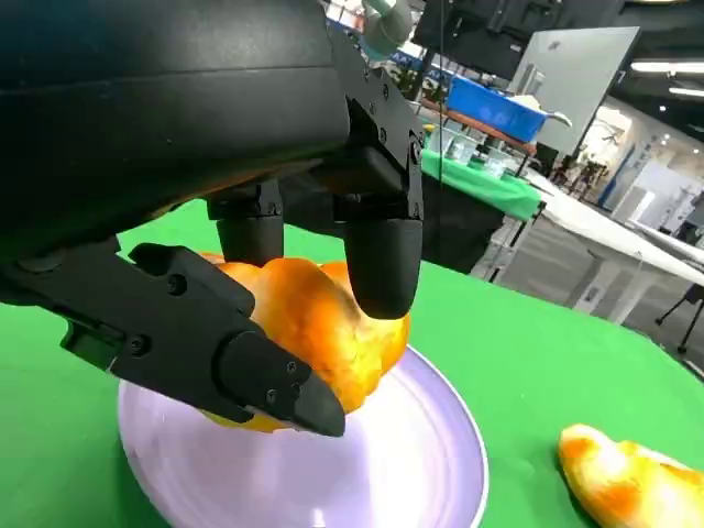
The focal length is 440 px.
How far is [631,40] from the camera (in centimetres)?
110.7

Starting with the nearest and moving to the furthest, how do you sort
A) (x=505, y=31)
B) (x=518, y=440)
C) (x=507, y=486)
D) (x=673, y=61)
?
(x=507, y=486) < (x=518, y=440) < (x=505, y=31) < (x=673, y=61)

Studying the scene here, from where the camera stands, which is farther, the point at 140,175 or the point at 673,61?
the point at 673,61

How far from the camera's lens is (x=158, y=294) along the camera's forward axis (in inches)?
3.32

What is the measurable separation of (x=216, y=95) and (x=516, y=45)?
2.44 m

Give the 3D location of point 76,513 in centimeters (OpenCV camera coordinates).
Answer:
(-10.6, 9.4, 16.2)

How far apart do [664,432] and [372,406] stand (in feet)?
0.99

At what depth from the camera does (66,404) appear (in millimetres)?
199

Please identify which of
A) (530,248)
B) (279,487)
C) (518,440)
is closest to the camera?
(279,487)

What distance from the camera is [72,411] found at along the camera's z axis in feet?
0.65

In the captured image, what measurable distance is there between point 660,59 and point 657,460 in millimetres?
5745

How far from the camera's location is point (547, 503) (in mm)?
257

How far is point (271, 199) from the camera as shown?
6.37 inches

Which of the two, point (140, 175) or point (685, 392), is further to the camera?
point (685, 392)

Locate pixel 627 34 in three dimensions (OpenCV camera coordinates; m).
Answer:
(0.706, -0.608, 1.121)

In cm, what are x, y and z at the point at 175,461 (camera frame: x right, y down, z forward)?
(-8.0, 8.6, 18.8)

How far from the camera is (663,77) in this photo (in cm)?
457.9

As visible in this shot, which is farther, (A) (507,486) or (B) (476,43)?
(B) (476,43)

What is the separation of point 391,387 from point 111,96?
26.3 centimetres

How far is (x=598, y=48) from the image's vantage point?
47.59 inches

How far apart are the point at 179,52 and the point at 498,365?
1.245 ft

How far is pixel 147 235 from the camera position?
36.5cm

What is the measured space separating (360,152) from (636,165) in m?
5.91
